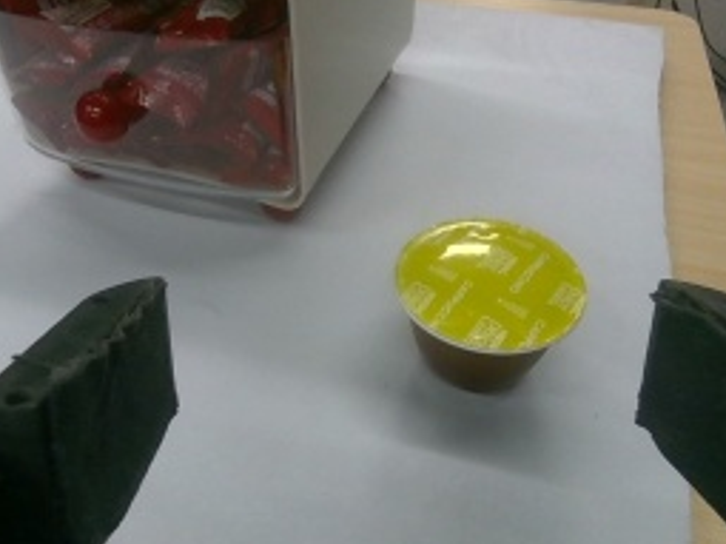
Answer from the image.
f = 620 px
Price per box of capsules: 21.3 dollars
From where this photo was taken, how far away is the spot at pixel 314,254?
~0.235 m

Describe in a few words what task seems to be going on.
Picking up a capsule

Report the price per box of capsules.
21.3 dollars

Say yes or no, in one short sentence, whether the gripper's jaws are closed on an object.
No, the jaws are open and holding nothing.

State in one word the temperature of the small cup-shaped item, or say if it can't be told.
Unknown

